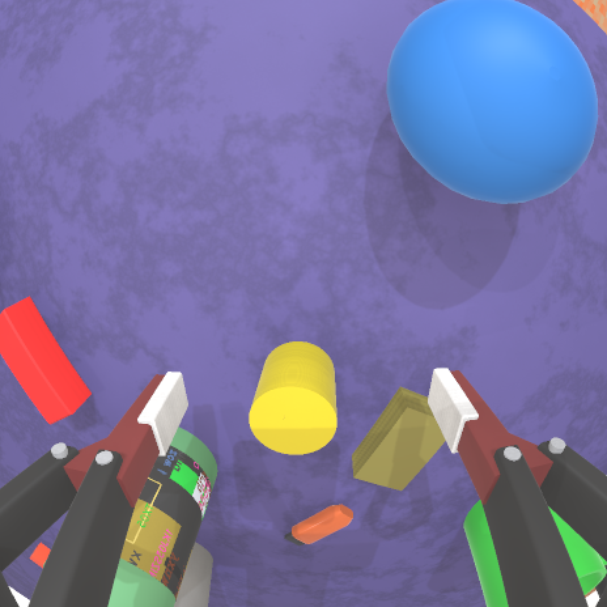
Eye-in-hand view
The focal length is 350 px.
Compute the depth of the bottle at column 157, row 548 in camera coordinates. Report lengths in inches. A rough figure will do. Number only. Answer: 4
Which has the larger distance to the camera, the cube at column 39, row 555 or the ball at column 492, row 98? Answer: cube
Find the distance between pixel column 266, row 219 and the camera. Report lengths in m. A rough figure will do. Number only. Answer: 0.13
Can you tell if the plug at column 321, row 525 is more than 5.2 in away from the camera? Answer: yes
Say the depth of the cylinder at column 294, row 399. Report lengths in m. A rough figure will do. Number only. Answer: 0.12
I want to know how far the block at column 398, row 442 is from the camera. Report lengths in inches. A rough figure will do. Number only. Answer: 6
